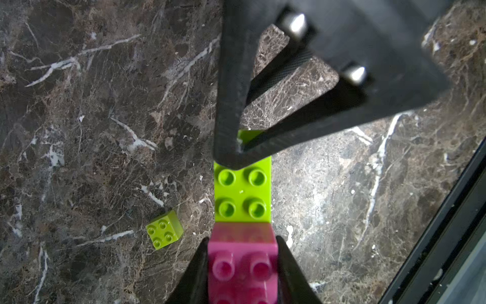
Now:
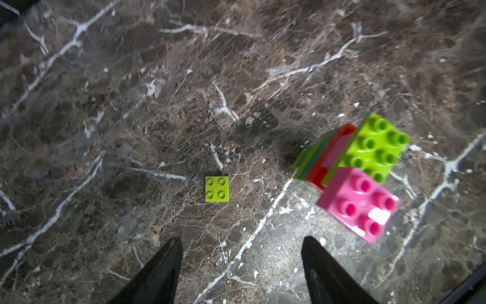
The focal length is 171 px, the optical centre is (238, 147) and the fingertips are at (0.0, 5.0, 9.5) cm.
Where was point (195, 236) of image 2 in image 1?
[167, 279]
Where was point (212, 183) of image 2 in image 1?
[153, 231]
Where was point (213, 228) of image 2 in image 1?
[180, 264]
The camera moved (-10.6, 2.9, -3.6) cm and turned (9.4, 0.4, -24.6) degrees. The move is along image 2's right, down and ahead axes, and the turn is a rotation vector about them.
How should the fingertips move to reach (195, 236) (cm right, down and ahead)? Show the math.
Same point in image 1: (167, 279)
Lens distortion: small
Without the rotation = (167, 279) rotated by (-9.4, -0.4, 24.6) degrees = (94, 279)
Disparity in x = 94 - 195 = -101 px
Pixels from centre = 94 - 238 = -144 px
Depth = (focal length * move right - pixels from centre * move ahead) / disparity = (171 * (-10.6) - (-144) * (-3.6)) / (-101) = (-1812.6 - 518.4) / (-101) = -2331 / (-101) = 23.1 cm
Right of the camera ~ -5.9 cm
Down from the camera ~ 11.3 cm
From the fingertips = (right, down, depth) - fingertips = (-5.9, 11.3, 23.1) - (0.0, 5.0, 9.5) = (-5.9, 6.3, 13.6) cm
Would the fingertips close on that exact spot? no
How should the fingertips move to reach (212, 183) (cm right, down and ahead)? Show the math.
Same point in image 1: (153, 231)
Lens distortion: small
Without the rotation = (153, 231) rotated by (-9.4, -0.4, 24.6) degrees = (109, 219)
Disparity in x = 109 - 212 = -103 px
Pixels from centre = 109 - 238 = -129 px
Depth = (focal length * move right - pixels from centre * move ahead) / disparity = (171 * (-10.6) - (-129) * (-3.6)) / (-103) = (-1812.6 - 464.4) / (-103) = -2277 / (-103) = 22.1 cm
Right of the camera ~ -3.4 cm
Down from the camera ~ 4.4 cm
From the fingertips = (right, down, depth) - fingertips = (-3.4, 4.4, 22.1) - (0.0, 5.0, 9.5) = (-3.4, -0.6, 12.6) cm
Would the fingertips close on that exact spot? no
